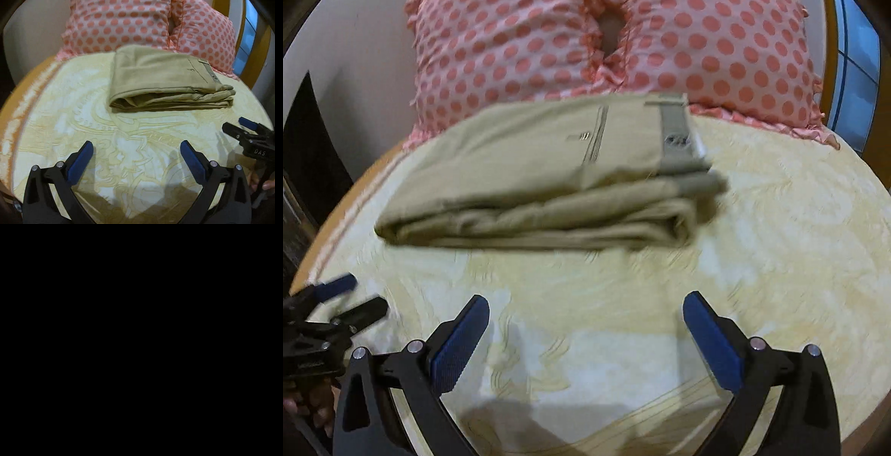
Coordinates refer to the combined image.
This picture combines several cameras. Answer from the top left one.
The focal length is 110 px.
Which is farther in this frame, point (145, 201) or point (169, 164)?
point (169, 164)

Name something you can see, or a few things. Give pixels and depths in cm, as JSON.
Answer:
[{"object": "yellow patterned bedspread", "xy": [131, 146], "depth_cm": 11.8}, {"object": "khaki pants", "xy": [165, 82], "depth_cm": 15.1}]

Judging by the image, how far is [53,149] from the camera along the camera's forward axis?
0.099 m

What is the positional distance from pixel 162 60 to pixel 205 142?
0.751 feet

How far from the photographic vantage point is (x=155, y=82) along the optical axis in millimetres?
148

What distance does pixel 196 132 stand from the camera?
0.459 feet

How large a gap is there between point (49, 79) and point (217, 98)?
41.8 cm

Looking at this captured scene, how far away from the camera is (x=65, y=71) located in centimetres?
23.0

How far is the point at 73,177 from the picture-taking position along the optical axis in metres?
0.060

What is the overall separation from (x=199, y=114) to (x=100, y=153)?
17.0cm

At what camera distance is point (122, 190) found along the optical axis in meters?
0.084

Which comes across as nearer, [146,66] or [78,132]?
[78,132]

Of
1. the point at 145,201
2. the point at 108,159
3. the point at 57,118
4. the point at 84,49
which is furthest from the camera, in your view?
the point at 84,49

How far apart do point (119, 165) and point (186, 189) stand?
0.268ft

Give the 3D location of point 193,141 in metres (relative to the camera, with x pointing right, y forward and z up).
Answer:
(0.078, 0.129, -0.039)

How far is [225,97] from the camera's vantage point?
186 mm

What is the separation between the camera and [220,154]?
11.6 cm

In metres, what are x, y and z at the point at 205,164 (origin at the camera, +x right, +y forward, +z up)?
(0.054, 0.064, -0.041)
